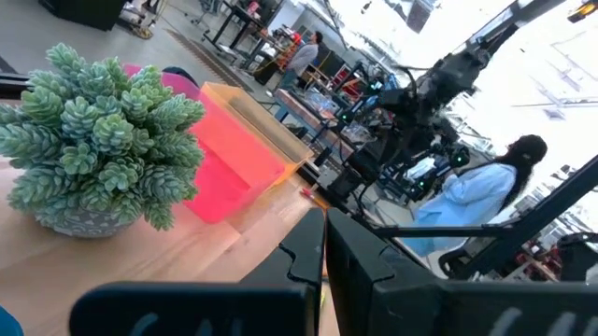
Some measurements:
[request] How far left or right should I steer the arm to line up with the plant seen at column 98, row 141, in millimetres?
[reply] 132 mm to the left
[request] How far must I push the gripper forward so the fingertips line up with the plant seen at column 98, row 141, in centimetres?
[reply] 7.9 cm
